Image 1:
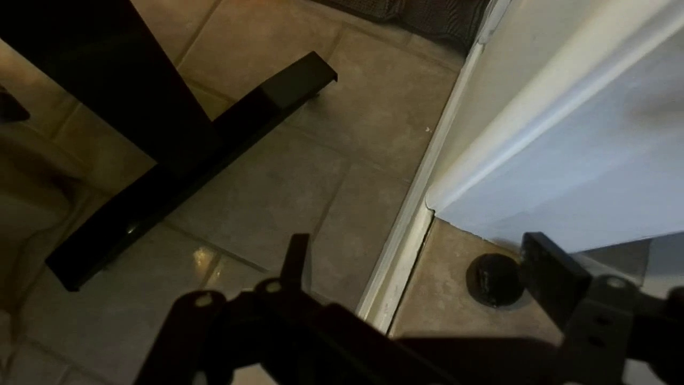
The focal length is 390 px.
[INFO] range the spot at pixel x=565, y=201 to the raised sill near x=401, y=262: 209 mm.
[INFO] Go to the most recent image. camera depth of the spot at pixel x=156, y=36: 901 mm.
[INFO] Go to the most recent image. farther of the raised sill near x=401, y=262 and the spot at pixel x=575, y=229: The raised sill near x=401, y=262.
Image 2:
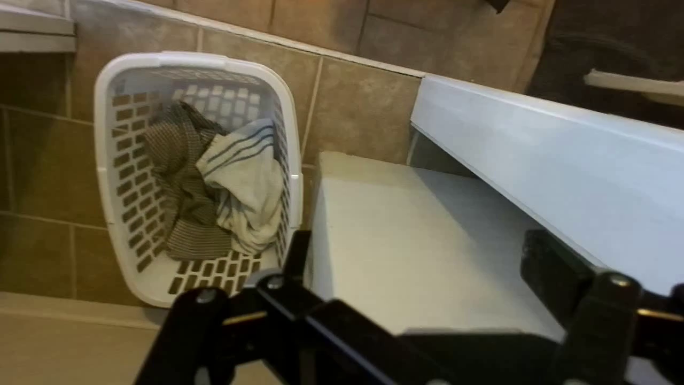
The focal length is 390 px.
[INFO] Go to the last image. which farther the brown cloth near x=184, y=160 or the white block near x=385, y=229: The brown cloth.
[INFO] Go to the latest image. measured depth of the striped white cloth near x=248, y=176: 973 mm.
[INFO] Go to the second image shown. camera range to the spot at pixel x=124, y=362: 1033 mm.
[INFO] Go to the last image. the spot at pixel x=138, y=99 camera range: 856 mm.
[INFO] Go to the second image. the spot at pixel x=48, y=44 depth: 811 mm.
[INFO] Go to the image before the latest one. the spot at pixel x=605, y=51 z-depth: 168 mm.
